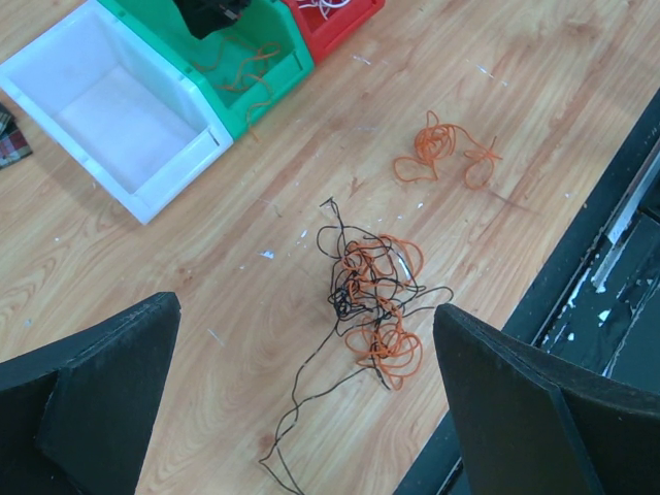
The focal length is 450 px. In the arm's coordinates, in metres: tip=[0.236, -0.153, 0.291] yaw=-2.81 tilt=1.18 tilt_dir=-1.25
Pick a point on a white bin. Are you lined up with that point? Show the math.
White bin: pixel (114, 103)
Spot straight below the gripper: (298, 362)
Offset right in the picture ≈ -0.203 m
Offset up in the picture ≈ 0.264 m
Picture right, in the arm's axes = (cos(yaw), sin(yaw)) = (cos(-2.81), sin(-2.81)) = (-0.946, -0.326)
Picture up, in the arm's axes = (-sin(yaw), cos(yaw)) = (0.326, -0.946)
Move = offset right × picture right + offset up × picture up = -0.203 × (-0.946, -0.326) + 0.264 × (0.326, -0.946) = (0.278, -0.184) m
New position = tip + move = (0.236, -0.153) + (0.278, -0.184) = (0.514, -0.337) m
Distance to move = √(0.278² + (-0.184)²) = 0.333 m
Lined up (within 0.02 m)? 0.333 ≥ 0.02, so no
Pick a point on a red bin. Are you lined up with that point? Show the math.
Red bin: pixel (327, 31)
Spot straight below the gripper: (298, 362)
Offset right in the picture ≈ 0.022 m
Offset up in the picture ≈ 0.334 m
Picture right, in the arm's axes = (cos(yaw), sin(yaw)) = (cos(-2.81), sin(-2.81)) = (-0.946, -0.326)
Picture up, in the arm's axes = (-sin(yaw), cos(yaw)) = (0.326, -0.946)
Move = offset right × picture right + offset up × picture up = 0.022 × (-0.946, -0.326) + 0.334 × (0.326, -0.946) = (0.088, -0.323) m
New position = tip + move = (0.236, -0.153) + (0.088, -0.323) = (0.324, -0.476) m
Distance to move = √(0.088² + (-0.323)²) = 0.335 m
Lined up (within 0.02 m)? 0.335 ≥ 0.02, so no
